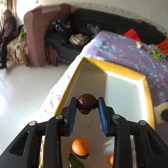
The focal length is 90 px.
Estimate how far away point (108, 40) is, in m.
0.514
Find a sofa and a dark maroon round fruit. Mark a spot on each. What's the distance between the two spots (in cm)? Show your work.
Sofa: at (103, 24), depth ≈ 127.2 cm
Dark maroon round fruit: at (86, 104), depth ≈ 10.0 cm
Difference across the image ≈ 89.8 cm
Depth difference = 127.2 − 10.0 = 117.2 cm
Total distance = √(difference across the image² + depth difference²) = √(89.8² + 117.2²) = 147.6 cm
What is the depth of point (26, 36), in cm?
117.9
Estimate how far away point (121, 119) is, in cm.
6.8
